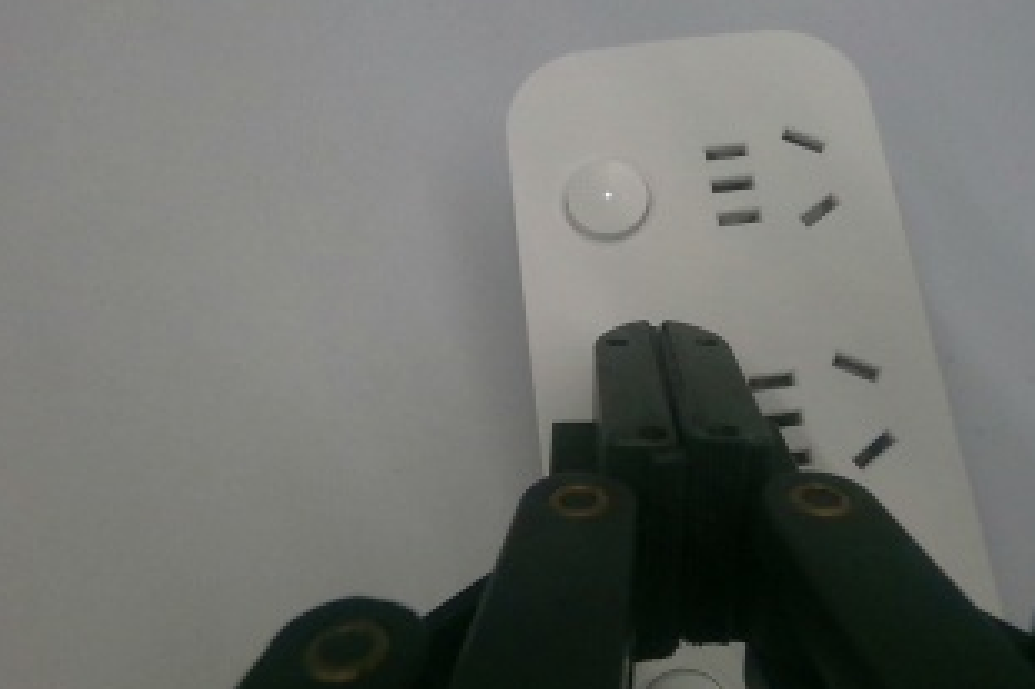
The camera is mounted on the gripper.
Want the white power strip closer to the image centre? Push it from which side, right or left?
right

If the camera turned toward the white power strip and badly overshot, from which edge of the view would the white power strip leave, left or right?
left

